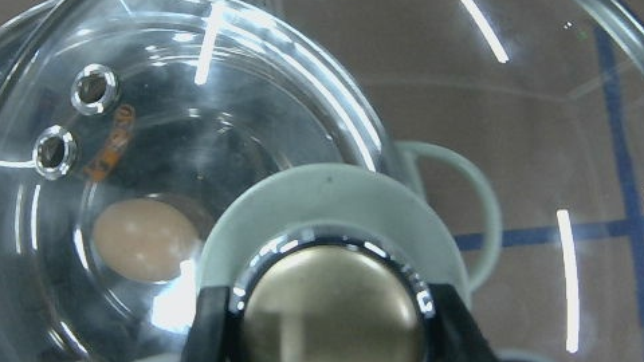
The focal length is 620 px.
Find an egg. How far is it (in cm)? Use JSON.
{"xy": [144, 236], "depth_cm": 26.2}
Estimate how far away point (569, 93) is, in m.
0.38
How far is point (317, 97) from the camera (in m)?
0.25
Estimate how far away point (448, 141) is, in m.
0.40
